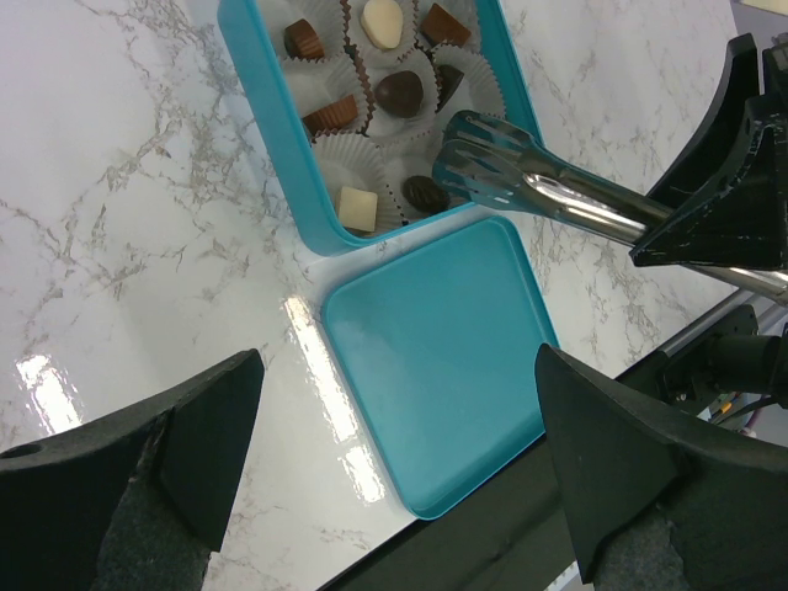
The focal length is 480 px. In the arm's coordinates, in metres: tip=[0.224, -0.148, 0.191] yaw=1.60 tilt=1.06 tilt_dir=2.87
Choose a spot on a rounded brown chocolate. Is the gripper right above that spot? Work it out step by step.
Rounded brown chocolate: pixel (422, 191)
Going straight down, the gripper lands at: (267, 352)
Gap right in the picture ≈ 0.109 m
Gap up in the picture ≈ 0.119 m
Picture right, in the arm's axes = (cos(yaw), sin(yaw)) = (cos(1.60), sin(1.60)) = (-0.029, 1.000)
Picture up, in the arm's axes = (-sin(yaw), cos(yaw)) = (-1.000, -0.029)
Move = gap right · picture right + gap up · picture up = 0.109 · (-0.029, 1.000) + 0.119 · (-1.000, -0.029) = (-0.122, 0.106) m
Target = tip + move = (0.224, -0.148) + (-0.122, 0.106) = (0.102, -0.042) m
Distance to move = √((-0.122)² + 0.106²) = 0.162 m
Lined up (within 0.02 m)? 0.162 ≥ 0.02, so no
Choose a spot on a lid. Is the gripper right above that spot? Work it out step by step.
Lid: pixel (436, 333)
Going straight down, the gripper lands at: (267, 352)
Gap right in the picture ≈ 0.129 m
Gap up in the picture ≈ 0.014 m
Picture right, in the arm's axes = (cos(yaw), sin(yaw)) = (cos(1.60), sin(1.60)) = (-0.029, 1.000)
Picture up, in the arm's axes = (-sin(yaw), cos(yaw)) = (-1.000, -0.029)
Move = gap right · picture right + gap up · picture up = 0.129 · (-0.029, 1.000) + 0.014 · (-1.000, -0.029) = (-0.018, 0.129) m
Target = tip + move = (0.224, -0.148) + (-0.018, 0.129) = (0.206, -0.019) m
Distance to move = √((-0.018)² + 0.129²) = 0.130 m
Lined up (within 0.02 m)? 0.130 ≥ 0.02, so no
